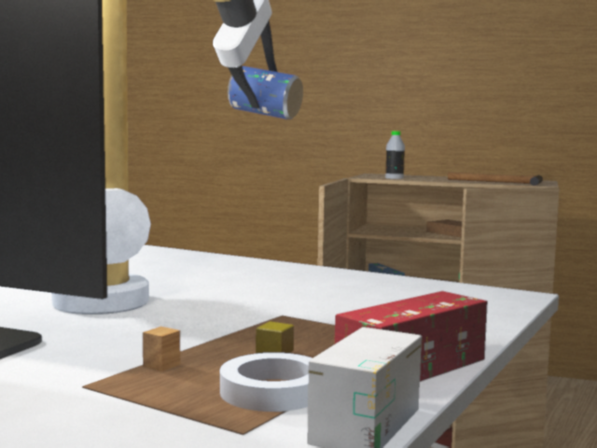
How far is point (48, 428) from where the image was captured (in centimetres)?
70.0

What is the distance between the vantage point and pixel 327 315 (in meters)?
1.11

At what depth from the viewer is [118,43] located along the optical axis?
1098mm

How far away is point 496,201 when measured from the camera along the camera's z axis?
2163 millimetres

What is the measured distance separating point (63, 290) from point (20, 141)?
0.17m

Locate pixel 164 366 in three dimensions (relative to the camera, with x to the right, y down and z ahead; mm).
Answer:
(-149, 158, 855)

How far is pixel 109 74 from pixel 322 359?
2.014 ft

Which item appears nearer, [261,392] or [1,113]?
[261,392]

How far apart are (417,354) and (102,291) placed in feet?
1.12

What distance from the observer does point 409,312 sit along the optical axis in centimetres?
83.4

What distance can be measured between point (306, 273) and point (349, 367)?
78.1 cm

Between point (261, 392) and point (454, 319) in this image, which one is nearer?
point (261, 392)

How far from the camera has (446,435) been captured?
8.453ft

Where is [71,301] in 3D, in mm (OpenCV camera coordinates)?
(-324, 110, 1101)

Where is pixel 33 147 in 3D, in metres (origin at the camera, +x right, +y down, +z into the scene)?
(-0.286, -0.082, 0.835)

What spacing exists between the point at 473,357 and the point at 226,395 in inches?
11.98

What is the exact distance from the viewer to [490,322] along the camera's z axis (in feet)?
3.56

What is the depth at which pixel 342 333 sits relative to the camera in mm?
816

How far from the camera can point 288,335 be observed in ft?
3.00

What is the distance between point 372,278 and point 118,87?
56.3 cm
